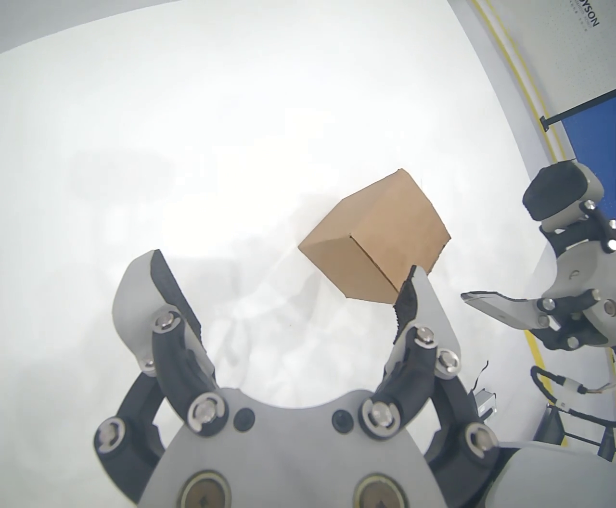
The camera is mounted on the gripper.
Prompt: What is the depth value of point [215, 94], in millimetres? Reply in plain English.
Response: Seen from the camera, point [215, 94] lies at a depth of 201 mm.

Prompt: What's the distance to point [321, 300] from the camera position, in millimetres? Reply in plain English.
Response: The estimated depth of point [321, 300] from the camera is 234 mm.

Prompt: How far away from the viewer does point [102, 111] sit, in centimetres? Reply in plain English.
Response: Point [102, 111] sits 16.6 cm from the camera.

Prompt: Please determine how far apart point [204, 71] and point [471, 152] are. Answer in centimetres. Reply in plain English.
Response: distance from point [204, 71] to point [471, 152] is roughly 40.8 cm

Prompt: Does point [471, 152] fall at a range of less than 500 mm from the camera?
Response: yes

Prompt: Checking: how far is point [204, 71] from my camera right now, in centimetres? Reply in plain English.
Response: Point [204, 71] sits 19.8 cm from the camera.

